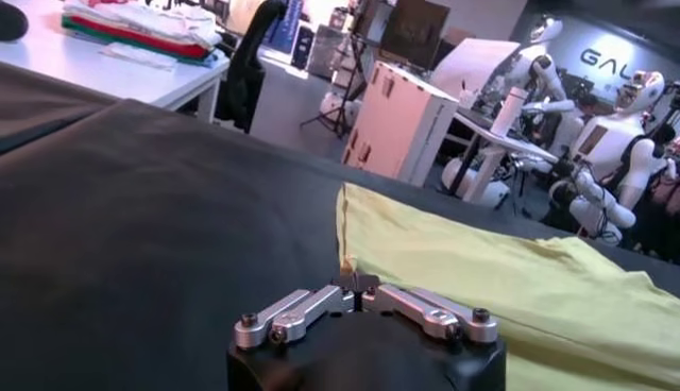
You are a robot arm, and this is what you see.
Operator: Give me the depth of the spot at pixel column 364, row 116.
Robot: 1.7 metres
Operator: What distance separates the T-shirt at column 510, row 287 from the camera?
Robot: 0.4 metres
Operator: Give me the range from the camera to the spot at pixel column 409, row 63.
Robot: 2.1 metres
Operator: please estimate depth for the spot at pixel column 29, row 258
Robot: 0.2 metres
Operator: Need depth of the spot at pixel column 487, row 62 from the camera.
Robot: 2.4 metres
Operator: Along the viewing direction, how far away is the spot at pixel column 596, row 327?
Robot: 0.4 metres
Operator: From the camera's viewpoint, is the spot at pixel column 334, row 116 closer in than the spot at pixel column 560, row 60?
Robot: Yes
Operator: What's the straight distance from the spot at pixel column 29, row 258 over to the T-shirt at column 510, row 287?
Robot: 0.5 metres
